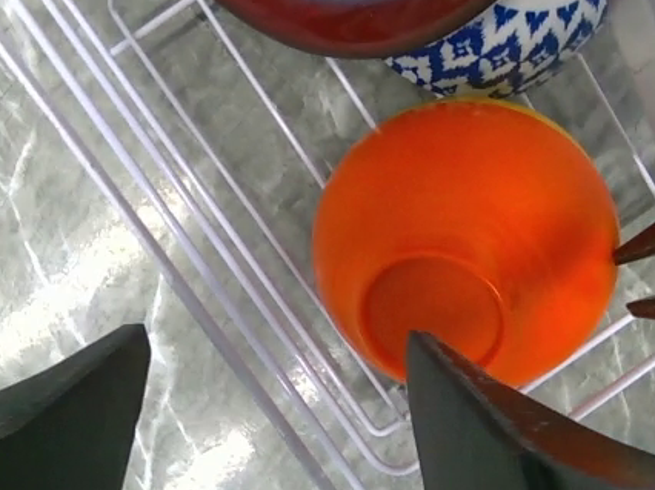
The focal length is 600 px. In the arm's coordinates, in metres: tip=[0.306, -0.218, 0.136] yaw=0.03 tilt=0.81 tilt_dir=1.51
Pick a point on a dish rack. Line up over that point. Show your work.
Dish rack: at (337, 413)
Spot straight below the gripper: (263, 291)
Error right in the image: about 0.035 m
Error up in the image: about -0.058 m
Image right, in the arm's axes = (cos(yaw), sin(yaw)) = (cos(0.03), sin(0.03)) = (1.000, 0.030)
Image up, in the arm's axes = (-sin(yaw), cos(yaw)) = (-0.030, 1.000)
Move = error right * image right + error up * image up = 0.035 * (1.000, 0.030) + (-0.058) * (-0.030, 1.000) = (0.037, -0.057) m
New position = tip + move = (0.306, -0.218) + (0.037, -0.057) = (0.343, -0.275) m
Length of the move = sqrt(0.037^2 + (-0.057)^2) = 0.068 m
Lined up to begin with (within 0.02 m)? 0.068 >= 0.02, so no
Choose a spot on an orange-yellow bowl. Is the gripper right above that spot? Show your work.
Orange-yellow bowl: at (466, 226)
Spot straight below the gripper: (263, 291)
Error right in the image: about 0.059 m
Error up in the image: about 0.030 m
Image right, in the arm's axes = (cos(yaw), sin(yaw)) = (cos(0.03), sin(0.03)) = (1.000, 0.030)
Image up, in the arm's axes = (-sin(yaw), cos(yaw)) = (-0.030, 1.000)
Move = error right * image right + error up * image up = 0.059 * (1.000, 0.030) + 0.030 * (-0.030, 1.000) = (0.058, 0.032) m
New position = tip + move = (0.306, -0.218) + (0.058, 0.032) = (0.364, -0.186) m
Length of the move = sqrt(0.058^2 + 0.032^2) = 0.066 m
Lined up (within 0.02 m)? 0.066 >= 0.02, so no
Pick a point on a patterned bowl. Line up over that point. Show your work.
Patterned bowl: at (552, 11)
Spot straight below the gripper: (263, 291)
Error right in the image: about 0.096 m
Error up in the image: about 0.103 m
Image right, in the arm's axes = (cos(yaw), sin(yaw)) = (cos(0.03), sin(0.03)) = (1.000, 0.030)
Image up, in the arm's axes = (-sin(yaw), cos(yaw)) = (-0.030, 1.000)
Move = error right * image right + error up * image up = 0.096 * (1.000, 0.030) + 0.103 * (-0.030, 1.000) = (0.093, 0.106) m
New position = tip + move = (0.306, -0.218) + (0.093, 0.106) = (0.399, -0.112) m
Length of the move = sqrt(0.093^2 + 0.106^2) = 0.141 m
Lined up to begin with (within 0.02 m)? 0.141 >= 0.02, so no
